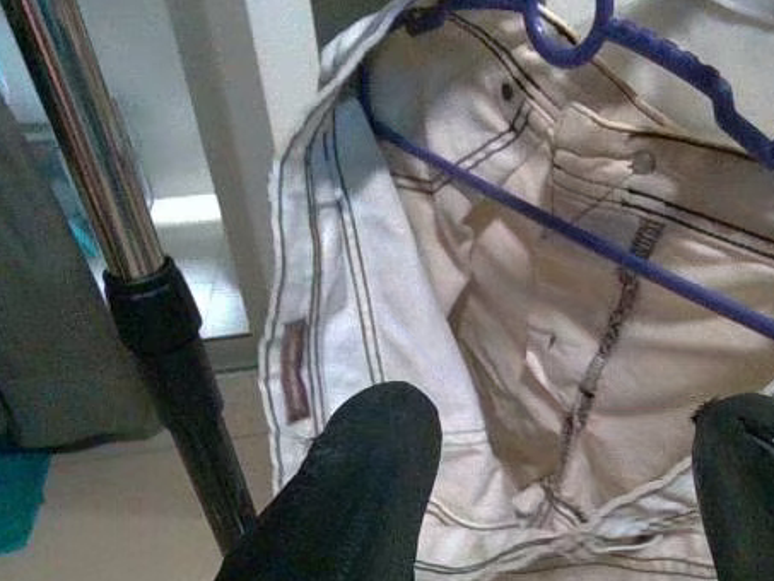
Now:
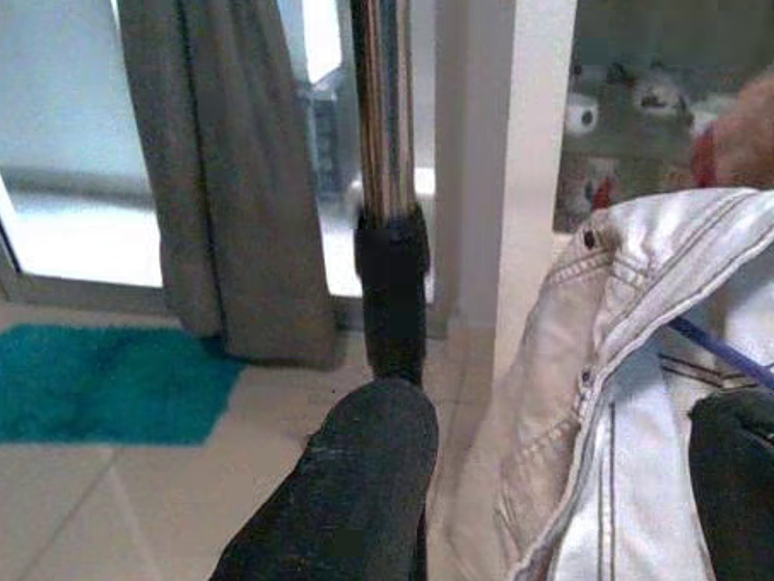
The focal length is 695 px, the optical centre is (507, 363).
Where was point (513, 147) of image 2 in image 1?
hidden
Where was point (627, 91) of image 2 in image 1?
hidden
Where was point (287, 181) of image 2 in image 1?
[44, 245]
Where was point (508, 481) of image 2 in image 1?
hidden
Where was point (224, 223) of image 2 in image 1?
out of view
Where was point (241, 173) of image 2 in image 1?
out of view
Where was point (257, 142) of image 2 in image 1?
out of view
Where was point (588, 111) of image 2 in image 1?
hidden
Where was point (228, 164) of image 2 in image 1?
out of view
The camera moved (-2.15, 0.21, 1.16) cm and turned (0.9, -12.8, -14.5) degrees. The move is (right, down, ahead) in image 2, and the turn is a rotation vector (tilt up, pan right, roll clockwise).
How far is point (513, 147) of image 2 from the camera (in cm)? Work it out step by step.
In image 1: hidden, so can't triangulate
Depth by eye ~ 77.5 cm
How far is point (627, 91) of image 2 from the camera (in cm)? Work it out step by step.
In image 1: hidden, so can't triangulate
Depth by eye ~ 81.7 cm
